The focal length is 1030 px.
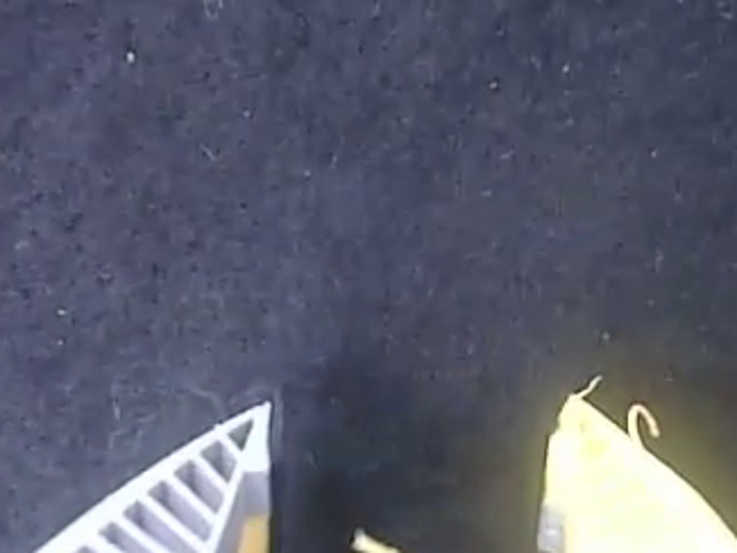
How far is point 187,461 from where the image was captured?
0.114 metres

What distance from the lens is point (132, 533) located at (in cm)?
10.2

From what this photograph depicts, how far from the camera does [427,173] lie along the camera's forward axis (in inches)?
5.65

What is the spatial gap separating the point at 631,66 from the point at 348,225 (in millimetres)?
45

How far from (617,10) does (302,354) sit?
6.5cm

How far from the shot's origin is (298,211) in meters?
0.144

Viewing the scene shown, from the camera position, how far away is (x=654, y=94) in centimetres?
14.3

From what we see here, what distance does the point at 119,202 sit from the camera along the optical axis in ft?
0.474

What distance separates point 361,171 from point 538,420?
0.042m

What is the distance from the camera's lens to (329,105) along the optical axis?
144 mm

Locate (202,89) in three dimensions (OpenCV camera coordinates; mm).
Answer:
(-23, -26, 145)

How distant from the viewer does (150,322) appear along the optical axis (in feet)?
0.471

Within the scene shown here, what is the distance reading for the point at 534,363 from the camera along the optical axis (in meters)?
0.142

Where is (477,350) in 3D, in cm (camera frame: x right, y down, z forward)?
(1.5, 1.0, 14.2)

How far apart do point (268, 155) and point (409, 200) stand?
2.1 centimetres

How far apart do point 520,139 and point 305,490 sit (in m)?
0.057

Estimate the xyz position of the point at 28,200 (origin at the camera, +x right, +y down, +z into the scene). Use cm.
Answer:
(-4.7, -1.1, 14.5)

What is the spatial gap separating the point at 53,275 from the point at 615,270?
0.078m
